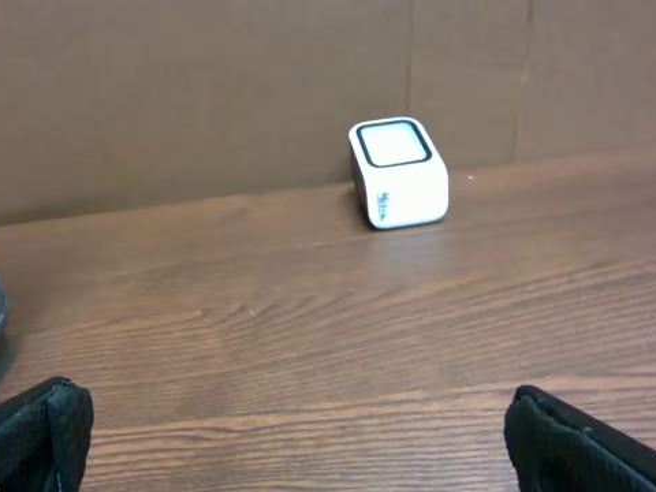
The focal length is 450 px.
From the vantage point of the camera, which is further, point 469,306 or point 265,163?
point 265,163

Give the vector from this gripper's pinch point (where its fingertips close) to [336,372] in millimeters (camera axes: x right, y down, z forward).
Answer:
(15, 58, 230)

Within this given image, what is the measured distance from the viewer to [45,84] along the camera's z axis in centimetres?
53.9

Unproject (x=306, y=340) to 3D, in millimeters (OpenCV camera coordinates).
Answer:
(-17, 76, 355)

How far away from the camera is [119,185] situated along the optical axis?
614 millimetres

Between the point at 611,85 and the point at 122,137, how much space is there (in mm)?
648

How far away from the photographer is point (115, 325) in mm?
389

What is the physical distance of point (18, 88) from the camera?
0.538 m

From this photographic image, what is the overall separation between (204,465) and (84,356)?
0.163m

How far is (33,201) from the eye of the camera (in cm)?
61.5

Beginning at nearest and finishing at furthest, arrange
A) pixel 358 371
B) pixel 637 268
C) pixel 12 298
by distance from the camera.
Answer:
pixel 358 371
pixel 637 268
pixel 12 298

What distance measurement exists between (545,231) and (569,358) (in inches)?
7.20

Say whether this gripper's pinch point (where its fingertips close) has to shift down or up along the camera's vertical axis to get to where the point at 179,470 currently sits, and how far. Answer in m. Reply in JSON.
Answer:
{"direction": "down", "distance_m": 0.104}

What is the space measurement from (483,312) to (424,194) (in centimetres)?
16.0

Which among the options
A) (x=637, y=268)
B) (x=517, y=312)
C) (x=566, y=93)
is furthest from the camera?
(x=566, y=93)

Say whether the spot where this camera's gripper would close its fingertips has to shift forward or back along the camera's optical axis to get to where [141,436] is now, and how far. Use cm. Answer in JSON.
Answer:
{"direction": "forward", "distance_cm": 19.1}

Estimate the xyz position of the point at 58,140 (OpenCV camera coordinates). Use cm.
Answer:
(-36.8, -14.4, 57.5)

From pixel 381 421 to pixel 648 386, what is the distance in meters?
0.172

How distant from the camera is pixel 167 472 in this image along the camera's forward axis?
263 millimetres

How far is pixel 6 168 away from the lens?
1.929ft

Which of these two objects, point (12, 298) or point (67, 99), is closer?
point (12, 298)

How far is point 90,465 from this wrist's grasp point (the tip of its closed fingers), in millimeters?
249

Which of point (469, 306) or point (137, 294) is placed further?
point (137, 294)

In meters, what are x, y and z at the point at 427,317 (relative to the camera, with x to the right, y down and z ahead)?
(0.080, 0.059, 0.370)

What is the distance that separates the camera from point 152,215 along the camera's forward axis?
0.588m

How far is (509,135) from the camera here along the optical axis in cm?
62.4

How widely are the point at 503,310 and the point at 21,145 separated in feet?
2.060
